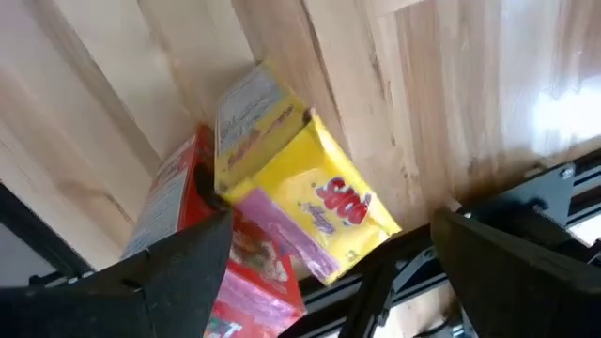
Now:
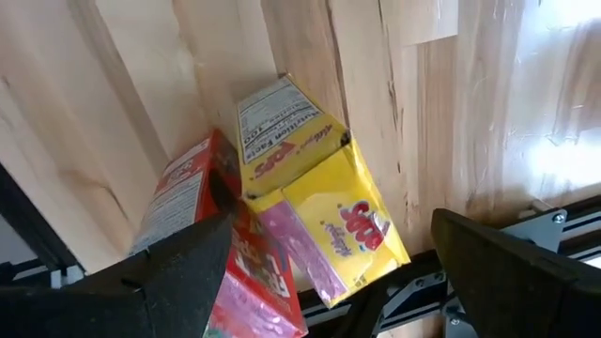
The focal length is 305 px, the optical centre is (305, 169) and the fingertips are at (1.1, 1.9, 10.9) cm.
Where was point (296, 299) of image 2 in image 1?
[294, 281]
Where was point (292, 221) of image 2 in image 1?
[268, 205]
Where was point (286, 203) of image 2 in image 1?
[259, 189]
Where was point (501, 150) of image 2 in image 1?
[499, 111]
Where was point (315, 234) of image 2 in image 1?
[294, 215]
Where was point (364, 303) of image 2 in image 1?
[374, 280]
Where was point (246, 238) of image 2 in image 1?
[238, 226]
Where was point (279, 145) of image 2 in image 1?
[248, 133]
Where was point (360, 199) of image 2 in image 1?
[333, 176]
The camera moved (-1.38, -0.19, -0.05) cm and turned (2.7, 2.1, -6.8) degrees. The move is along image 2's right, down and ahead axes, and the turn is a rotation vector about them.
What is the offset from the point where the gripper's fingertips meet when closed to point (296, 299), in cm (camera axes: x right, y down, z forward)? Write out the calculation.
In image 1: (294, 281)
Lens distortion: small
Corrected for the turn = (294, 281) rotated by (-2.7, -2.1, 6.8) degrees = (268, 295)
Parallax in x = 268 - 296 = -28 px
Pixels from centre = 268 - 305 = -37 px
Depth = (focal length * move right - pixels from centre * move ahead) / parallax = (305 * (-1.38) - (-37) * (-0.05)) / (-28) = (-420.9 - 1.85) / (-28) = -422.75 / (-28) = 15.1 cm
Right of the camera = (x - centre x) * depth / focal length = (296 - 305) * 15.1 / 305 = -0.4 cm
Down from the camera = (y - centre y) * depth / focal length = (299 - 169) * 15.1 / 305 = 6.4 cm
Offset = (right, down, depth) - fingertips = (-0.4, 6.4, 15.1) - (1.1, 1.9, 10.9) = (-1.5, 4.5, 4.2) cm
Is that point where the fingertips would close? no
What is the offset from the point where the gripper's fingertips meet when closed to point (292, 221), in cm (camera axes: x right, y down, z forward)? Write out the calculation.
In image 1: (268, 205)
Lens distortion: small
Corrected for the turn = (268, 205) rotated by (-2.7, -2.1, 6.8) degrees = (251, 214)
Parallax in x = 251 - 292 = -41 px
Pixels from centre = 251 - 305 = -54 px
Depth = (focal length * move right - pixels from centre * move ahead) / parallax = (305 * (-1.38) - (-54) * (-0.05)) / (-41) = (-420.9 - 2.7) / (-41) = -423.6 / (-41) = 10.3 cm
Right of the camera = (x - centre x) * depth / focal length = (292 - 305) * 10.3 / 305 = -0.4 cm
Down from the camera = (y - centre y) * depth / focal length = (221 - 169) * 10.3 / 305 = 1.8 cm
Offset = (right, down, depth) - fingertips = (-0.4, 1.8, 10.3) - (1.1, 1.9, 10.9) = (-1.5, -0.1, -0.6) cm
Is that point where the fingertips would close? yes
